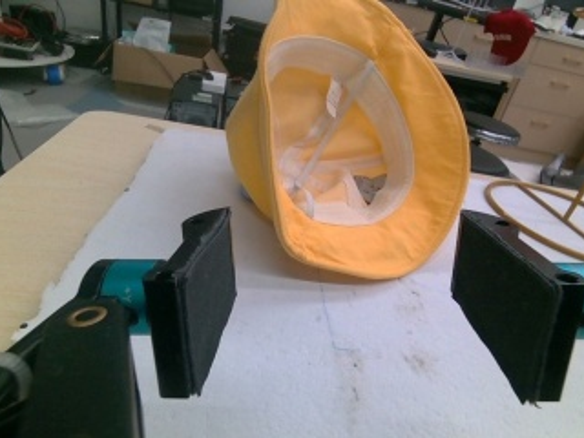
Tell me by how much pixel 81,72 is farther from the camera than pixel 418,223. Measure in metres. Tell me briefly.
It's 2.27m farther away.

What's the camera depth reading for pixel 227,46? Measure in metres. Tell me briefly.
Approximately 2.57m.

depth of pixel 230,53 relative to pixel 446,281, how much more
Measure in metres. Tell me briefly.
It's 2.33m farther away.

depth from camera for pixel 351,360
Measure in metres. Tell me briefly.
0.19m from the camera.

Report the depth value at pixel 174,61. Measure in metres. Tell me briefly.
Looks like 2.21m.

